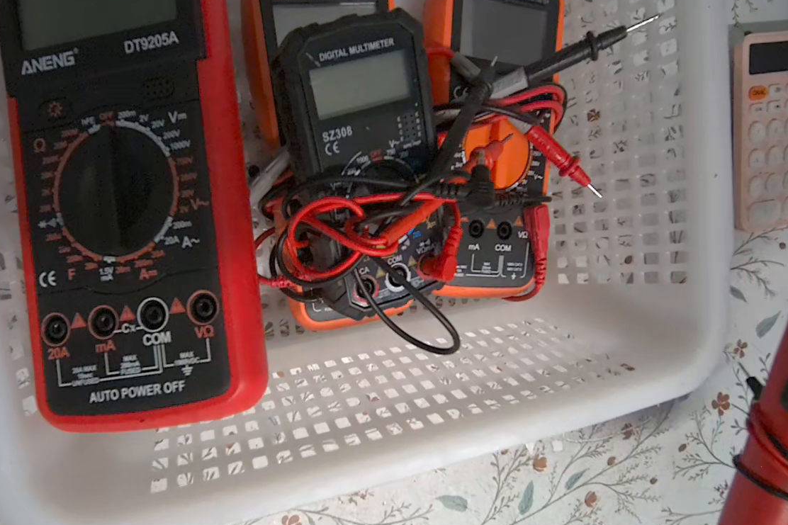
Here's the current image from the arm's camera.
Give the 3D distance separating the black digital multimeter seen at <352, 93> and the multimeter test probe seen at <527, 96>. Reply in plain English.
The distance separating the black digital multimeter seen at <352, 93> and the multimeter test probe seen at <527, 96> is roughly 11.5 cm.

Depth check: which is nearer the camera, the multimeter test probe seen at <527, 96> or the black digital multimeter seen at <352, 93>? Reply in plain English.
Weighing the multimeter test probe seen at <527, 96> against the black digital multimeter seen at <352, 93> for camera distance, the nearer is the black digital multimeter.

